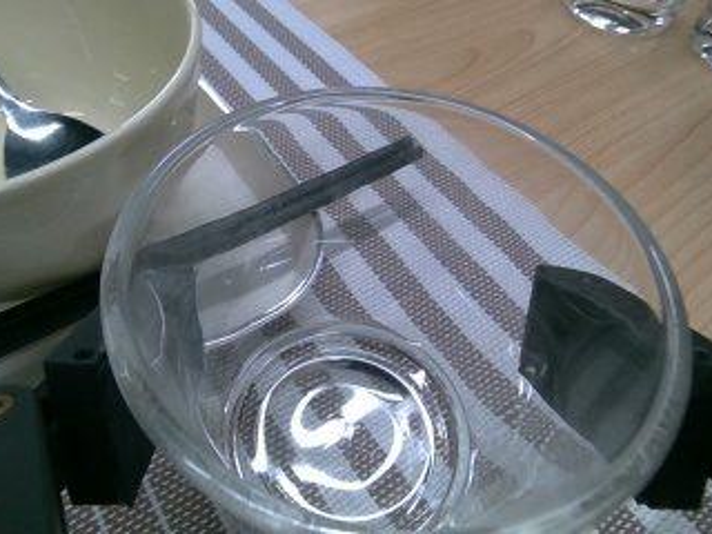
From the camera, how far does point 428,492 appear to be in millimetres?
117

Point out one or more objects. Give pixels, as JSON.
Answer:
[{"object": "clear glass", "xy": [381, 334]}]

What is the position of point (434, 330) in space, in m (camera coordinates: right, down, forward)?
(0.025, 0.020, 0.157)

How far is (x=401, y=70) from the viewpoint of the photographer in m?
0.24

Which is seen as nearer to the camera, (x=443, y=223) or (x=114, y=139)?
(x=114, y=139)

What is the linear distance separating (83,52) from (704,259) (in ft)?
0.77

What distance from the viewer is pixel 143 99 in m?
0.15

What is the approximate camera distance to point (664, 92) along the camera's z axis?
25.4 centimetres

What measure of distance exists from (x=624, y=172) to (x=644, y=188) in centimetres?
1.0

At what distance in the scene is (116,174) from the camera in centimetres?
9.7

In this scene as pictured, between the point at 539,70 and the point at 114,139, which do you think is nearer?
the point at 114,139

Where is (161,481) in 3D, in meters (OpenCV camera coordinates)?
(-0.044, 0.048, 0.104)

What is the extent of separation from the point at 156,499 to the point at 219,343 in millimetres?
39

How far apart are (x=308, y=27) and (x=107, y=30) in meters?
0.12

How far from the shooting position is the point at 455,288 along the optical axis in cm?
16.7

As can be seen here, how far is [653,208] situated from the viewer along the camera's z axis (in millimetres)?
204

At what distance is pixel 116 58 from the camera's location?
153 mm
